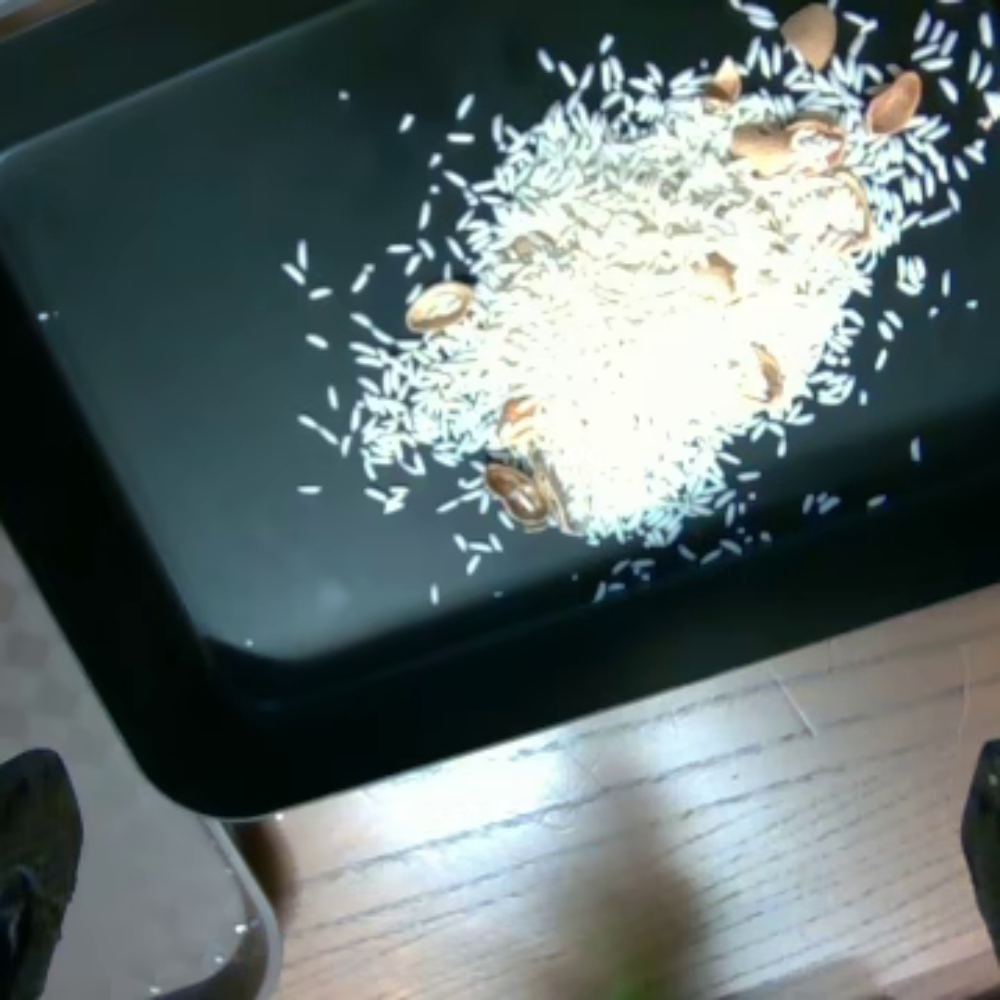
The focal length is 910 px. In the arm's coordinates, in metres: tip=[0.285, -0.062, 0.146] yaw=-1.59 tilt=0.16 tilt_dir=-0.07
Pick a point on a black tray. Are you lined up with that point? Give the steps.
Black tray: at (81, 195)
Going straight down, the gripper lands at: (500, 472)
Offset right in the picture ≈ -0.105 m
Offset up in the picture ≈ 0.071 m
Picture right, in the arm's axes = (cos(yaw), sin(yaw)) = (cos(-1.59), sin(-1.59)) = (-0.019, -1.000)
Picture up, in the arm's axes = (-sin(yaw), cos(yaw)) = (1.000, -0.019)
Move = offset right × picture right + offset up × picture up = -0.105 × (-0.019, -1.000) + 0.071 × (1.000, -0.019) = (0.073, 0.104) m
Goal = tip + move = (0.285, -0.062) + (0.073, 0.104) = (0.358, 0.042) m
Distance to move = √(0.073² + 0.104²) = 0.127 m
Lined up (within 0.02 m)? 0.127 ≥ 0.02, so no
